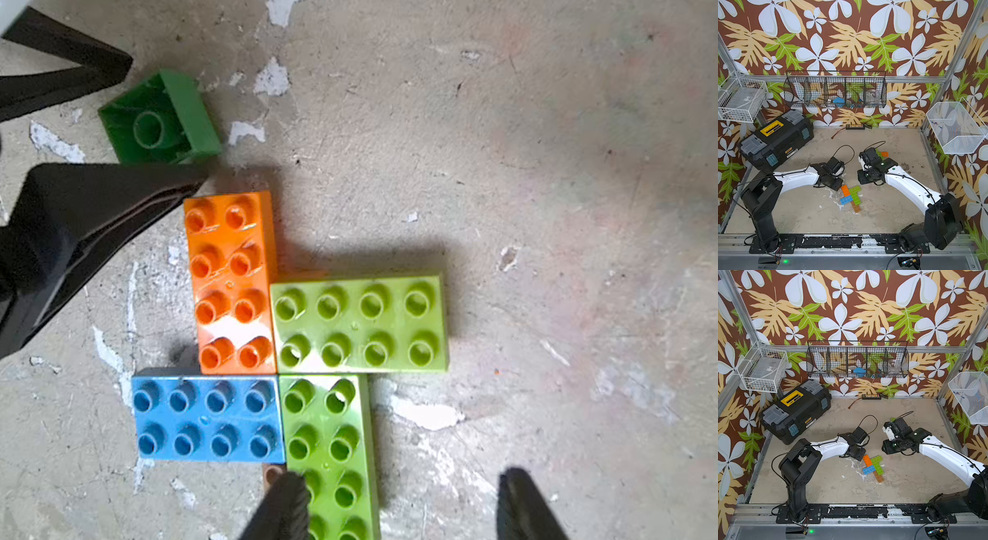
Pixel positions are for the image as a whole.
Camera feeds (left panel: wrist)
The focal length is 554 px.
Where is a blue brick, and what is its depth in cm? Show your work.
Location: (207, 416)
Opposite edges: (206, 462), (210, 376)
Apparent span = √((210 - 206)² + (462 - 376)²) = 86 px
Real span ≈ 3.2 cm
Distance = focal length × real span / apparent span = 554 × 3.2 / 86 = 20.6 cm
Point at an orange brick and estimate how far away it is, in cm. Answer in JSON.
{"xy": [231, 284], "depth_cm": 20.8}
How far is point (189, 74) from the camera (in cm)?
22.6
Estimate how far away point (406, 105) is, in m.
0.207
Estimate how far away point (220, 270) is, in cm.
20.9
